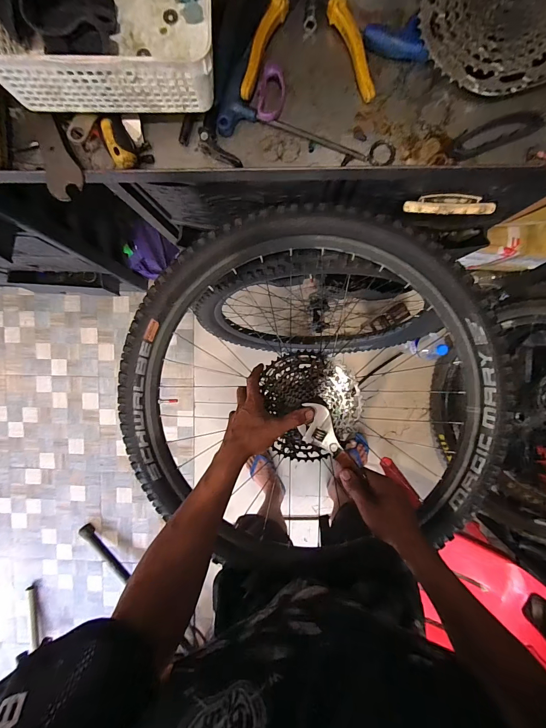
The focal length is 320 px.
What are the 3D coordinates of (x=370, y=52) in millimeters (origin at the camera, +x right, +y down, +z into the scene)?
(121, -385, 400)

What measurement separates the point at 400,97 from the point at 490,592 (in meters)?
1.183

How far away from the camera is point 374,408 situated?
1280mm

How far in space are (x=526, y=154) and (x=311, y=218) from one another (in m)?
0.288

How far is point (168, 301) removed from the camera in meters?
0.575

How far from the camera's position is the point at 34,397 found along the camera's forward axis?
133.4 centimetres

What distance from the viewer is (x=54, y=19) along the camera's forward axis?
0.355 meters

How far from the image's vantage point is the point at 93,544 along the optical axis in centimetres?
135.6

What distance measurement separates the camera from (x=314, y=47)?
41.5 cm

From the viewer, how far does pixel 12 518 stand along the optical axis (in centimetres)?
137.6

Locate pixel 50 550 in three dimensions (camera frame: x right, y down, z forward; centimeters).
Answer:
(-94.9, 79.3, 137.5)

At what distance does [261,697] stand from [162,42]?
0.656 metres

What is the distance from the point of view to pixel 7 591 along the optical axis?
1.378 meters

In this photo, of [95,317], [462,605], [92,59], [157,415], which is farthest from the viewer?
[95,317]

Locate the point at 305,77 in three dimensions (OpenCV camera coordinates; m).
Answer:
(0.042, -0.371, 0.418)

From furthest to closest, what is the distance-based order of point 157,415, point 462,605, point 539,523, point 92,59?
point 539,523 → point 157,415 → point 462,605 → point 92,59

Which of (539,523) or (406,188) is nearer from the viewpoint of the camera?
(406,188)

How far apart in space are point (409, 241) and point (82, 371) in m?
1.302

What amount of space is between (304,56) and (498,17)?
0.709 feet

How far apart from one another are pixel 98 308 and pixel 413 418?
1326 millimetres

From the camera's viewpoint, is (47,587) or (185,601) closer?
(185,601)

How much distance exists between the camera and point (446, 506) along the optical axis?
56.2 cm

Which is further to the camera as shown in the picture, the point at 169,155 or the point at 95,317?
the point at 95,317
